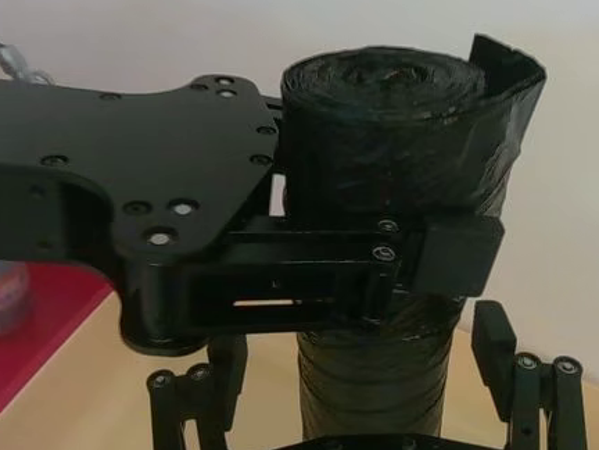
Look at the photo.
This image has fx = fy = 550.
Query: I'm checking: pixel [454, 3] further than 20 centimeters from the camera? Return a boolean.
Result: True
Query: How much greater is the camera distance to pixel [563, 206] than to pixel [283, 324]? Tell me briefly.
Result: Around 20.1 centimeters, I think.
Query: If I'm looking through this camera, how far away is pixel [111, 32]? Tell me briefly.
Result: Roughly 35.2 centimeters from the viewpoint.
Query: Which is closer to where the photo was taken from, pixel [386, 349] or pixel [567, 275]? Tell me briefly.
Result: The closer one is pixel [386, 349].
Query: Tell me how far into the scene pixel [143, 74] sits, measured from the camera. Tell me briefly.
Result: It's about 36.1 centimeters away.
